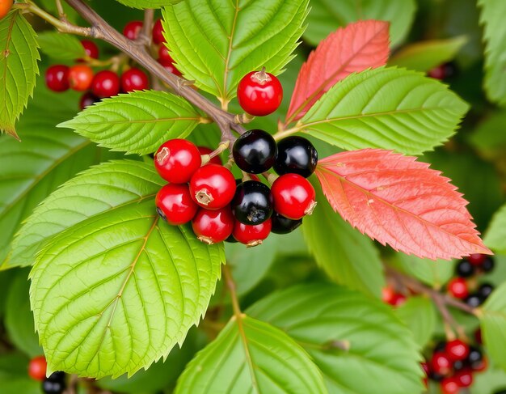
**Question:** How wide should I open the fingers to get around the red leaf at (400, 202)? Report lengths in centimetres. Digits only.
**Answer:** 1.8

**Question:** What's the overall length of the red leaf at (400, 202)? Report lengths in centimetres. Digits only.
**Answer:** 4.0

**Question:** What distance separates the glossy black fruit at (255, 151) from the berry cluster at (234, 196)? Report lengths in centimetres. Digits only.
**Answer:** 1.0

